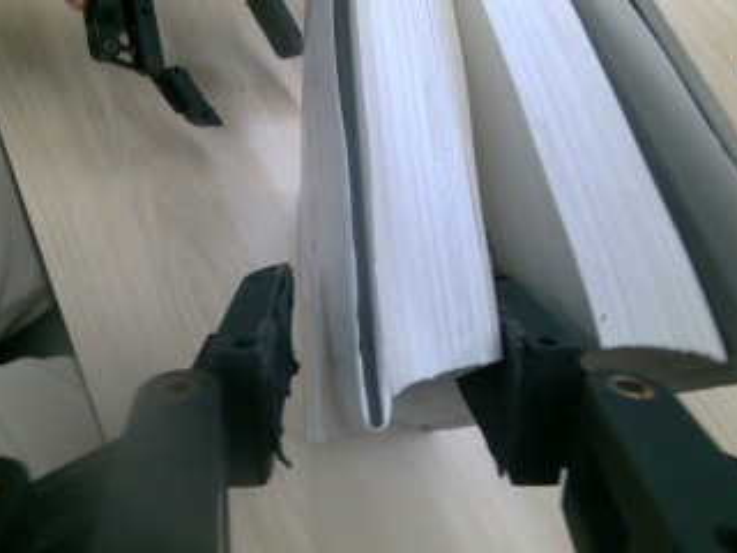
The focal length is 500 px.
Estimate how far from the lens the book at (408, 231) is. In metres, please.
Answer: Approx. 0.089 metres.
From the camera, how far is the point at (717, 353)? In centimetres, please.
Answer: Approx. 8.7 centimetres.
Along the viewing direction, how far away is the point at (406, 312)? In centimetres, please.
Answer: Approx. 8.3 centimetres.
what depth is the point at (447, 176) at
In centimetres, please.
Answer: Approx. 9.4 centimetres.
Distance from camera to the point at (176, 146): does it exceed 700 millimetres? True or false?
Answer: False.
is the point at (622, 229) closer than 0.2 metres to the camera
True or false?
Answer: True.
